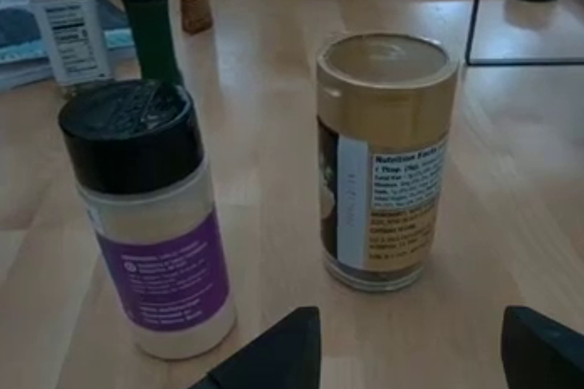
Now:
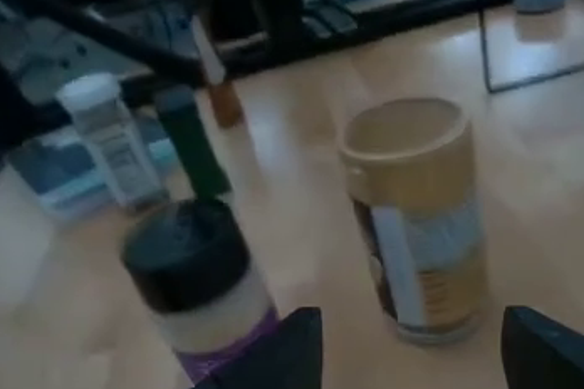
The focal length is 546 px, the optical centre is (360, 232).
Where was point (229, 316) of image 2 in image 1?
[167, 211]
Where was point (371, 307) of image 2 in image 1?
[312, 239]
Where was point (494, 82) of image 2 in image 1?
[473, 55]
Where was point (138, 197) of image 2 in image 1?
[81, 81]
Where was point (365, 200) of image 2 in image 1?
[333, 126]
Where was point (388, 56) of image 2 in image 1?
[374, 4]
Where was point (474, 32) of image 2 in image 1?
[465, 1]
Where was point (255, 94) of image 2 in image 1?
[229, 7]
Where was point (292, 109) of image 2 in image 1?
[265, 32]
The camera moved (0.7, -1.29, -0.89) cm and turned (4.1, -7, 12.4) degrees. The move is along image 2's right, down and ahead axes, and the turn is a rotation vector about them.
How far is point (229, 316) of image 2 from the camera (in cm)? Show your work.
Match in image 1: (167, 211)
Lens distortion: small
With the camera's turn undone = (167, 211) rotated by (-4.1, 7, -12.4) degrees = (243, 283)
Shift in y = 283 − 316 = -33 px
Pixels from centre = 283 − 232 = 51 px
Depth = (focal length × move down − pixels from centre × move ahead) ÷ shift = (546 × (-1.29) − 51 × (-0.89)) ÷ (-33) = (-704.34 − (-45.39)) ÷ (-33) = -658.95 ÷ (-33) = 20.0 cm
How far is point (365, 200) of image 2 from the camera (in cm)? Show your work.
Match in image 1: (333, 126)
Lens distortion: small
With the camera's turn undone = (333, 126) rotated by (-4.1, 7, -12.4) degrees = (382, 167)
Shift in y = 167 − 200 = -33 px
Pixels from centre = 167 − 232 = -65 px
Depth = (focal length × move down − pixels from centre × move ahead) ÷ shift = (546 × (-1.29) − (-65) × (-0.89)) ÷ (-33) = (-704.34 − 57.85) ÷ (-33) = -762.19 ÷ (-33) = 23.1 cm
